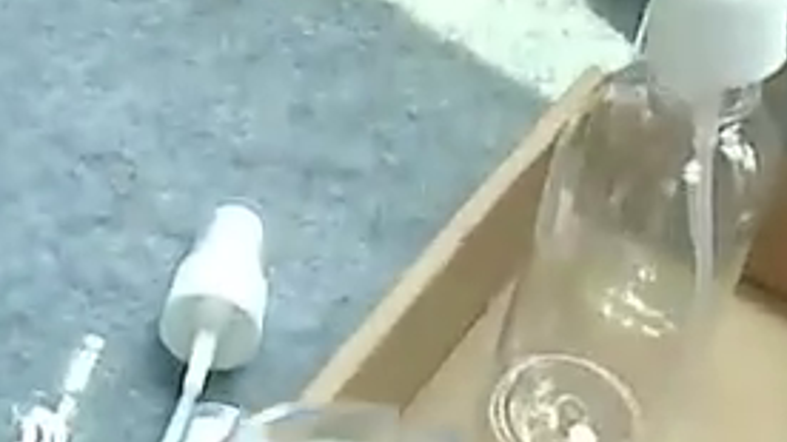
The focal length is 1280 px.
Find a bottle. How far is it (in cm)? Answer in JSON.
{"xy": [668, 163], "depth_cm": 22.2}
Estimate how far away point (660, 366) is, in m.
0.258
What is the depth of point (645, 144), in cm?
22.2
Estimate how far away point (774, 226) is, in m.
0.319
